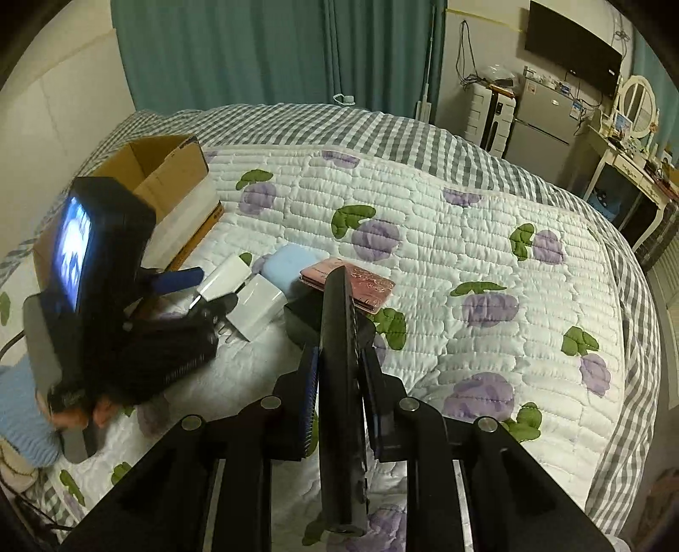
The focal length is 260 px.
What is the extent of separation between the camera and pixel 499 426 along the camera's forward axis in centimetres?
6.2

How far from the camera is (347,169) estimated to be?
10.39 inches

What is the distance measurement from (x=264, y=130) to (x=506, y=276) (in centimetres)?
38.6

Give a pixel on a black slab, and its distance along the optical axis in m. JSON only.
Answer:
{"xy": [342, 374], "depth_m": 0.103}

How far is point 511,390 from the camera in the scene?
135 millimetres

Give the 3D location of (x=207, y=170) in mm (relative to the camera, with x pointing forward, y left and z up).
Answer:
(243, 145, 126)

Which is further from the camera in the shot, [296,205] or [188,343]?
[296,205]

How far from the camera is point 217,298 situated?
7.94 inches

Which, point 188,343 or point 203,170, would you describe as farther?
point 203,170

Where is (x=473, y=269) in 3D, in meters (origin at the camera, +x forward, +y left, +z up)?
(0.234, -0.131, 0.015)

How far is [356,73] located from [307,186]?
2.057 meters

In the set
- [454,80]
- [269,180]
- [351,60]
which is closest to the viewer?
[269,180]

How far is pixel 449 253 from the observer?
24.3 cm

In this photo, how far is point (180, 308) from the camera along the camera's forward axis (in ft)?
0.756

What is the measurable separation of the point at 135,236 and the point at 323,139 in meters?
0.283

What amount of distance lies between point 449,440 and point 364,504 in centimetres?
3.4

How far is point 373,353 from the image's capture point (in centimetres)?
11.0

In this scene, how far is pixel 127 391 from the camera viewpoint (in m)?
0.097
